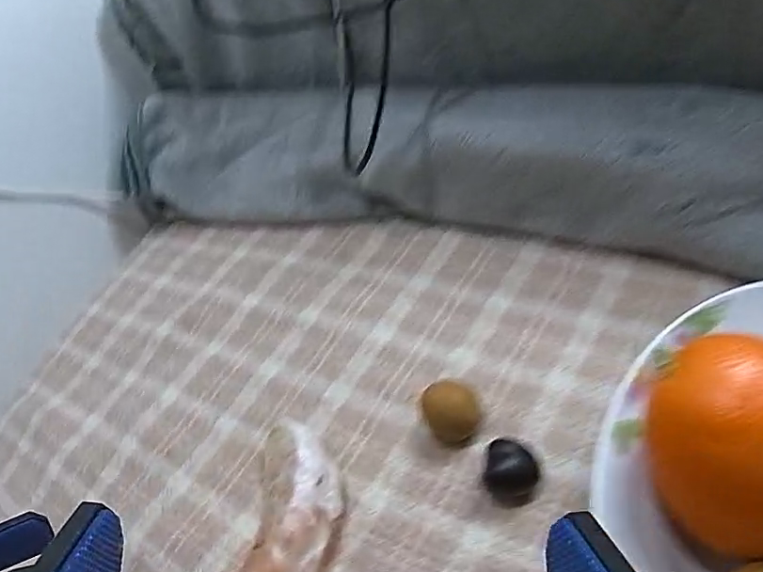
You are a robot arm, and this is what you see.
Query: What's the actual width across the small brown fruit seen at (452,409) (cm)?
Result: 2.3
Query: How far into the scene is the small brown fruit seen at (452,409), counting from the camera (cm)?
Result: 23.3
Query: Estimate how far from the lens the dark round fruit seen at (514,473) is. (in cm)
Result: 20.8
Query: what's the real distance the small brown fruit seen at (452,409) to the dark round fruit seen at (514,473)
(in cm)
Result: 3.9
